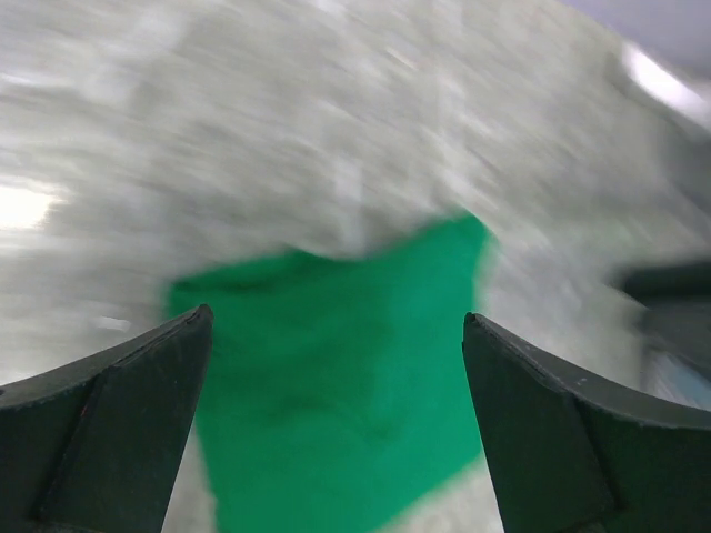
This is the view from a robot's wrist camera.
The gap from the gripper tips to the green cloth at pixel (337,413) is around 0.168 metres.
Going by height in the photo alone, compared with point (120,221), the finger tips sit lower.
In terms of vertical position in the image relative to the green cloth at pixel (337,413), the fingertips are further up.
